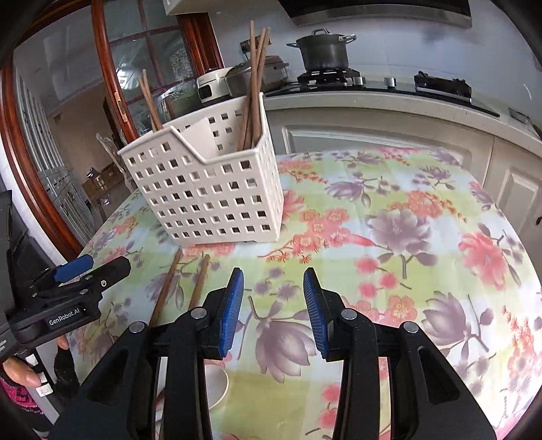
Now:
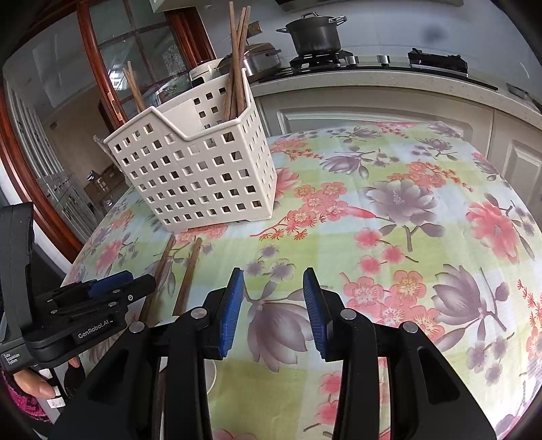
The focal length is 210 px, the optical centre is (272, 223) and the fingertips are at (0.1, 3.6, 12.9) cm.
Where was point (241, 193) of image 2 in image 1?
[251, 217]
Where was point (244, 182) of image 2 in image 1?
[256, 207]
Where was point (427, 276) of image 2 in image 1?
[418, 302]
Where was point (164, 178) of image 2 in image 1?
[177, 195]
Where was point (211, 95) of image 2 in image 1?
[227, 116]
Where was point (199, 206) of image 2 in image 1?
[209, 224]
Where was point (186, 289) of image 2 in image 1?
[194, 304]
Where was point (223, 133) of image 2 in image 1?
[240, 161]
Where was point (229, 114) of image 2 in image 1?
[244, 138]
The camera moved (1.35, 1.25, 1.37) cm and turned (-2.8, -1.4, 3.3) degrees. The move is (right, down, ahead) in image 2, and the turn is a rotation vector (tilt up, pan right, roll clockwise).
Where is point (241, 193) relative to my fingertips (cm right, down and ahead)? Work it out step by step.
Match in image 1: (251, 217)
Lens distortion: small
Without the rotation = (251, 217) rotated by (2.8, 1.4, -3.3) degrees = (256, 208)
Disparity in x = 256 - 241 = 15 px
Pixels from centre = 256 - 272 = -16 px
Depth = (focal length × move right - pixels from centre × move ahead) / disparity = (210 × 1.35 - (-16) × 1.37) / 15 = (283.5 - (-21.92)) / 15 = 305.42 / 15 = 20.4 cm
Right of the camera = (x - centre x) × depth / focal length = (241 - 272) × 20.4 / 210 = -3.0 cm
Down from the camera = (y - centre y) × depth / focal length = (193 - 223) × 20.4 / 210 = -2.9 cm
Offset = (right, down, depth) - fingertips = (-3.0, -2.9, 20.4) - (0.1, 3.6, 12.9) = (-3.1, -6.5, 7.5) cm
Between the fingers? no
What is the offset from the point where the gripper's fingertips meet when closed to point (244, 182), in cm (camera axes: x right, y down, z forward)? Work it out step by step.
Match in image 1: (256, 207)
Lens distortion: small
Without the rotation = (256, 207) rotated by (2.8, 1.4, -3.3) degrees = (260, 197)
Disparity in x = 260 - 244 = 16 px
Pixels from centre = 260 - 272 = -12 px
Depth = (focal length × move right - pixels from centre × move ahead) / disparity = (210 × 1.35 - (-12) × 1.37) / 16 = (283.5 - (-16.44)) / 16 = 299.94 / 16 = 18.7 cm
Right of the camera = (x - centre x) × depth / focal length = (244 - 272) × 18.7 / 210 = -2.5 cm
Down from the camera = (y - centre y) × depth / focal length = (182 - 223) × 18.7 / 210 = -3.7 cm
Offset = (right, down, depth) - fingertips = (-2.5, -3.7, 18.7) - (0.1, 3.6, 12.9) = (-2.6, -7.3, 5.8) cm
Between the fingers? no
